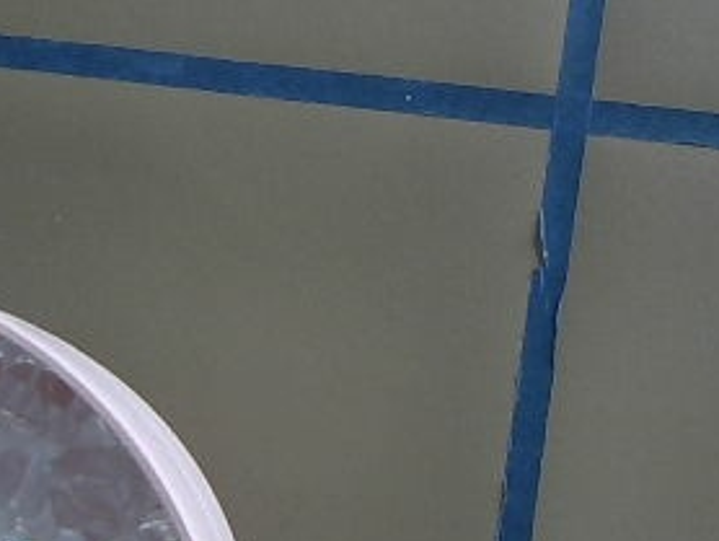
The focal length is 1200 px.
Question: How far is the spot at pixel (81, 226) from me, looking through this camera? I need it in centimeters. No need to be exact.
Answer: 37

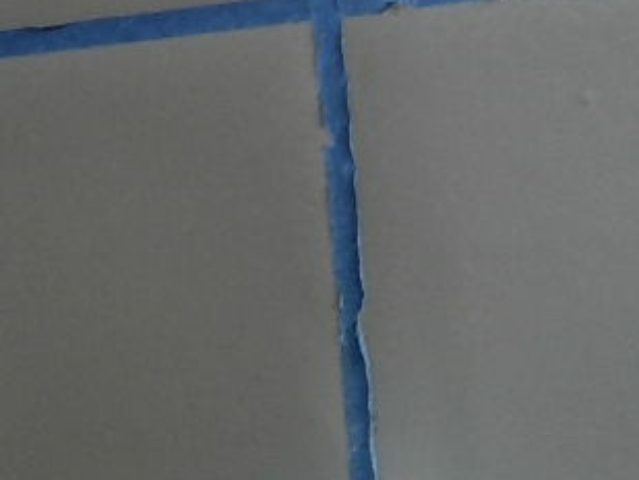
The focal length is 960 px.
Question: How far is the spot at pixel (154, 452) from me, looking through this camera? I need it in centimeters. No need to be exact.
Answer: 31

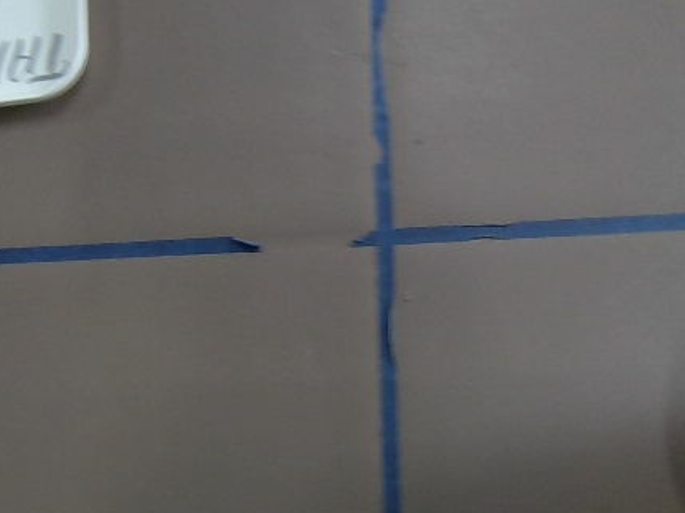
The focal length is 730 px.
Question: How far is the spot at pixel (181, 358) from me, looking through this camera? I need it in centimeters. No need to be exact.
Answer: 42

